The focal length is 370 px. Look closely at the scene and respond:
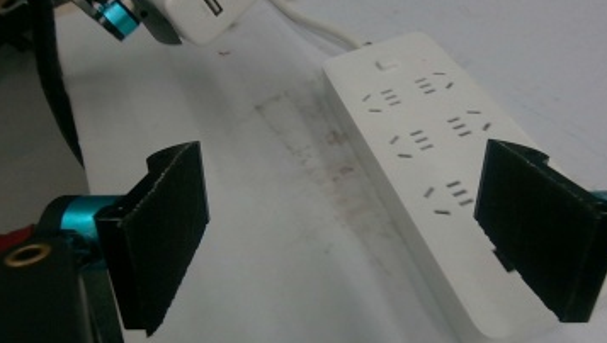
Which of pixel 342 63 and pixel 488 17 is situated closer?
pixel 342 63

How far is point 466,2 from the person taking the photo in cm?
34.8

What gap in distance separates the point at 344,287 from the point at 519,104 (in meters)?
0.184

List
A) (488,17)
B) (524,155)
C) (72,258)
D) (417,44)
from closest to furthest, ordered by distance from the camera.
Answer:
(72,258) < (524,155) < (417,44) < (488,17)

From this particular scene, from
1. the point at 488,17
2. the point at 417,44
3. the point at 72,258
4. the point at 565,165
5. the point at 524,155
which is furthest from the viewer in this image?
the point at 488,17

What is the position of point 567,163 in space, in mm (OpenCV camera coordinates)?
(165, -5, 226)

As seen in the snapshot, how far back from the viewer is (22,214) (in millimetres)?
1012

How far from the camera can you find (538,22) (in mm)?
311

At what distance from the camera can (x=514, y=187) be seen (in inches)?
3.71

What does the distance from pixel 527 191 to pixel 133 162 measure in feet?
0.880

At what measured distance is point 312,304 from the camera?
193mm

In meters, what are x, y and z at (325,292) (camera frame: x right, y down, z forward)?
(0.012, 0.066, 0.197)

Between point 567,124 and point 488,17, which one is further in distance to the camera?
point 488,17

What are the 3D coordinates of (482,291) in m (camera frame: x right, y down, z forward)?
(0.079, 0.053, 0.159)

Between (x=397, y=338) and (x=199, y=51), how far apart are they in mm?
307

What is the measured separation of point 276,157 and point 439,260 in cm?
13.5

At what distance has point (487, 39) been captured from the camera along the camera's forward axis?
308mm

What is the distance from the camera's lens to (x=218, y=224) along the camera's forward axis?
9.26 inches

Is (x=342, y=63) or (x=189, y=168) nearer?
(x=189, y=168)

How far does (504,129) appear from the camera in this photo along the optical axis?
0.211 metres

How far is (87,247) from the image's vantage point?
3.09 inches

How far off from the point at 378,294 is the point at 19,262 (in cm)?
16.2

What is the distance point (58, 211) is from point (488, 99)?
9.00 inches
